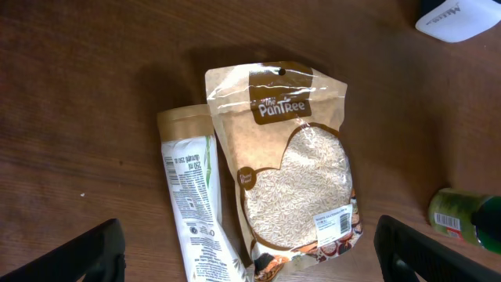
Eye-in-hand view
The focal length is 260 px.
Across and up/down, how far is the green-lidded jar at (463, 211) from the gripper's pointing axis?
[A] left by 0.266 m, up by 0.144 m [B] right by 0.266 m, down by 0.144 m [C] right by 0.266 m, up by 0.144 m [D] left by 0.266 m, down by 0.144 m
B
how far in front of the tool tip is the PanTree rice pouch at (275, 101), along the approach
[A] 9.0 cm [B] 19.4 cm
B
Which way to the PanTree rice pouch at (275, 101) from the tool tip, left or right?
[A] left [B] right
B
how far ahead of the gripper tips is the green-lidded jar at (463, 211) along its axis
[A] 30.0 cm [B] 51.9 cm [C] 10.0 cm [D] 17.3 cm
D
